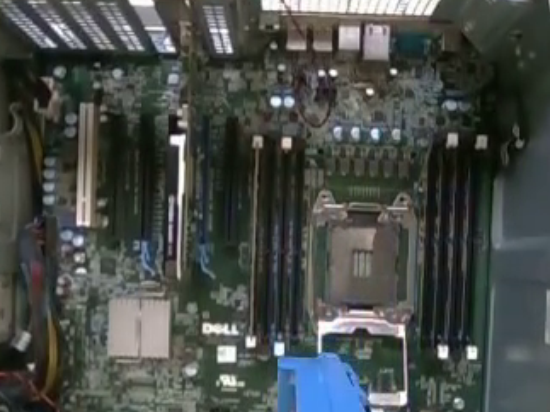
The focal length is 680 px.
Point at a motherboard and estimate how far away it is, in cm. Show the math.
Position in the image: (283, 205)
Edge pixels: (57, 249), (487, 249)
Apparent span = 487 - 57 = 430 px
True span ≈ 31.1 cm
Distance = focal length * true span / apparent span = 680 * 31.1 / 430 = 49.2 cm
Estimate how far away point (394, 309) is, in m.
0.490
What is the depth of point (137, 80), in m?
0.486
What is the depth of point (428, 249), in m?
0.490
